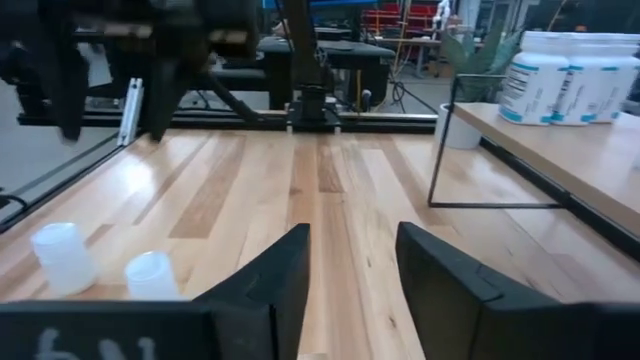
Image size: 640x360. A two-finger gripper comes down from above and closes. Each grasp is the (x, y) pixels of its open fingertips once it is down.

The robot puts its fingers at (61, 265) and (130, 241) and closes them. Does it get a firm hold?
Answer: No

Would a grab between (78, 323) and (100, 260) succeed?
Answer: No

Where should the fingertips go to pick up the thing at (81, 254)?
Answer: [[25, 274], [100, 247]]

